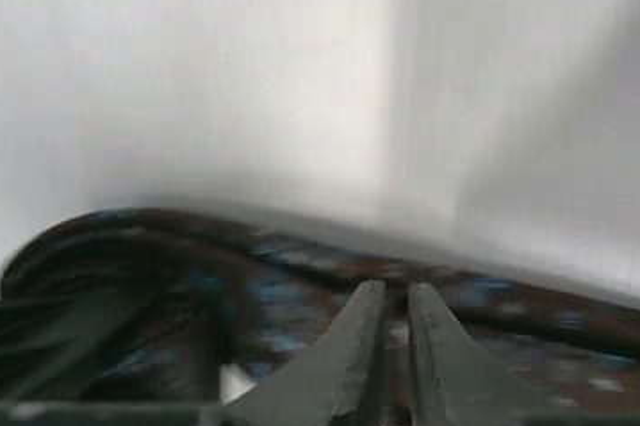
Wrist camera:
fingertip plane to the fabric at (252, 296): 1.6 inches.
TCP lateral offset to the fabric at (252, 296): 1.6 inches left.
